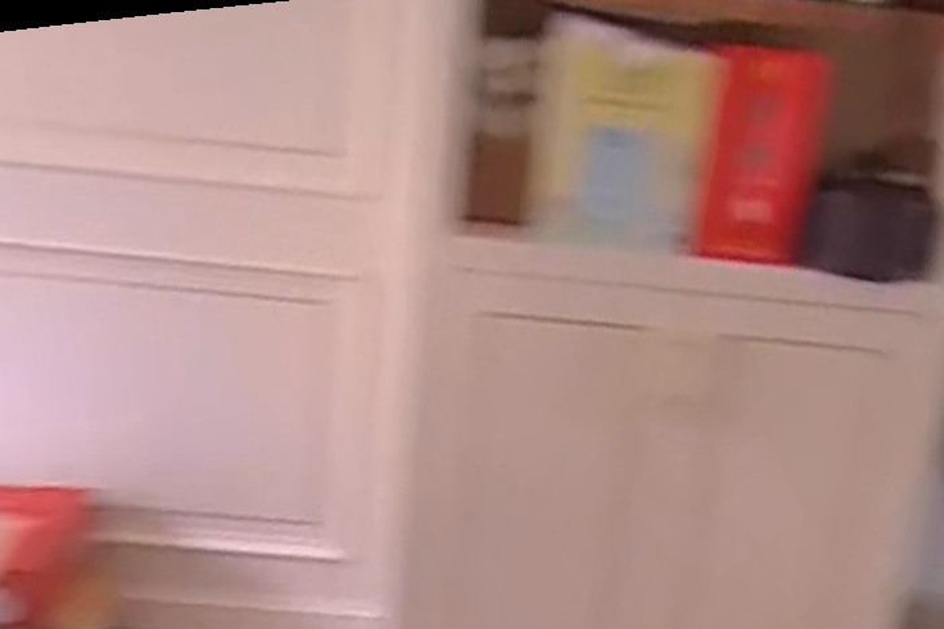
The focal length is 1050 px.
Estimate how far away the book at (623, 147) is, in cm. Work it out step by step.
Opposite edges: (623, 28), (584, 245)
Actual span: about 32.8 cm
Span in pixels = sqrt((623 - 584)^2 + (245 - 28)^2) = 220 px
Distance from the camera = focal length * actual span / span in pixels = 1050 * 32.8 / 220 = 156.5 cm
